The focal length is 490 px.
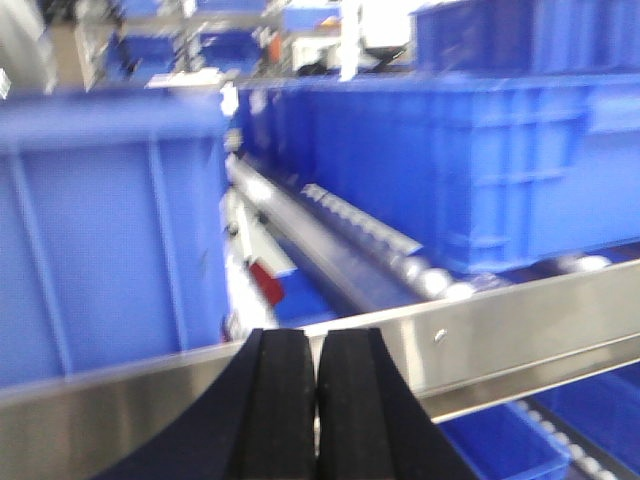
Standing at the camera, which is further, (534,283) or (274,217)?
(274,217)

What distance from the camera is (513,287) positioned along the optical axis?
381 millimetres

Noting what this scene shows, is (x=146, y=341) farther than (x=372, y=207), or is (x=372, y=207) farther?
(x=372, y=207)

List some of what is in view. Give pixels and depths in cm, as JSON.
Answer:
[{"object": "steel rail", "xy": [501, 329], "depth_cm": 38.4}]

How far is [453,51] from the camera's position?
1.121 m

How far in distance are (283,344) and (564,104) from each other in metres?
0.393

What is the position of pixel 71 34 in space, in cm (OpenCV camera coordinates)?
(-72.1, -55.8, 151.2)

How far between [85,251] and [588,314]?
37.9 cm

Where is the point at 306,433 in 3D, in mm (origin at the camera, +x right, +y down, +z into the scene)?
(0, 34, 78)

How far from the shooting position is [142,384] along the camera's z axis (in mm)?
296

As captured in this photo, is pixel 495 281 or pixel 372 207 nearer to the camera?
pixel 495 281

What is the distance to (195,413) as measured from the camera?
0.079 metres

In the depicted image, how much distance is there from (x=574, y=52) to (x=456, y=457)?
103.9 centimetres

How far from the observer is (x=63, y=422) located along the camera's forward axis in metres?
0.288

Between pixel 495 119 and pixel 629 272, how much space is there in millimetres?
165

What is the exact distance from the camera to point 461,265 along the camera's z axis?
44.6cm

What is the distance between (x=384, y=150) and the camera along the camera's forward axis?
1.784 ft

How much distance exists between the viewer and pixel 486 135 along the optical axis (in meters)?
0.400
